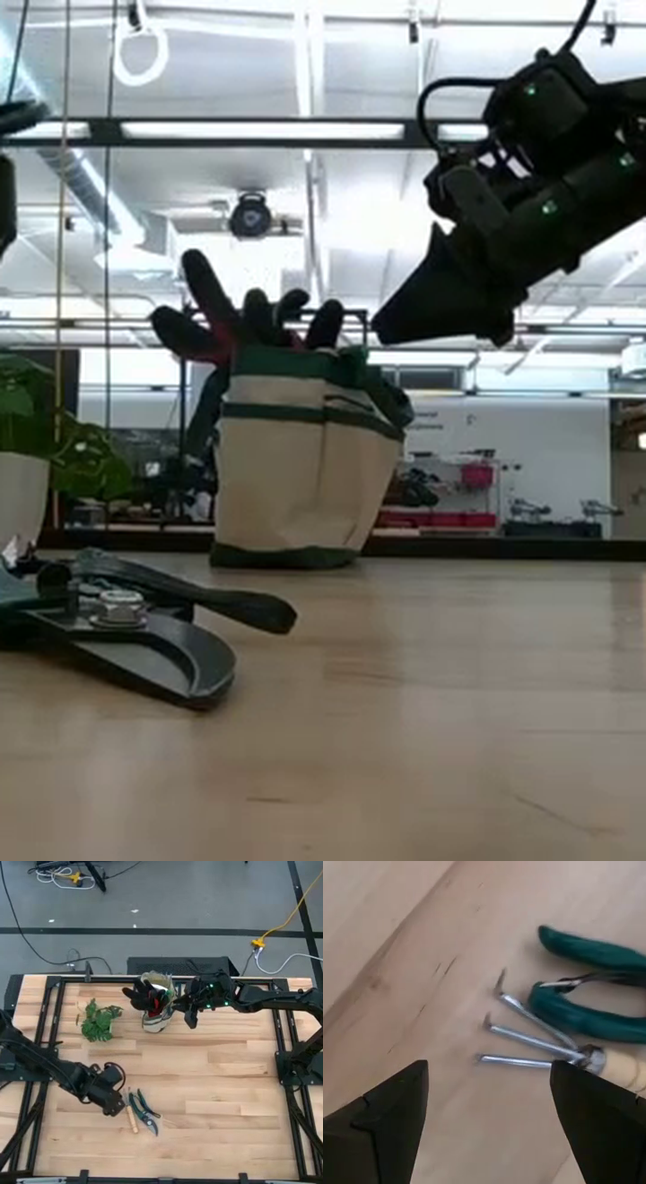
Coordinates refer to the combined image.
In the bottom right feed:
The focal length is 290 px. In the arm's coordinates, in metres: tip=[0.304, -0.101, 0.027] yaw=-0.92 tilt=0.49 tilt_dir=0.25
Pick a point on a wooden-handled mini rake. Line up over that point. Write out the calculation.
Wooden-handled mini rake: at (570, 1048)
Going straight down, the gripper lands at: (470, 1070)
Error right in the image ≈ 0.053 m
Error up in the image ≈ 0.011 m
Image right, in the arm's axes = (cos(yaw), sin(yaw)) = (cos(-0.92), sin(-0.92)) = (0.606, -0.796)
Image up, in the arm's axes = (-sin(yaw), cos(yaw)) = (0.796, 0.606)
Move = error right × image right + error up × image up = 0.053 × (0.606, -0.796) + 0.011 × (0.796, 0.606) = (0.041, -0.036) m
Goal = tip + move = (0.304, -0.101) + (0.041, -0.036) = (0.345, -0.137) m
Length of the move = √(0.041² + (-0.036)²) = 0.055 m
Lined up to begin with (within 0.02 m)? 0.055 ≥ 0.02, so no
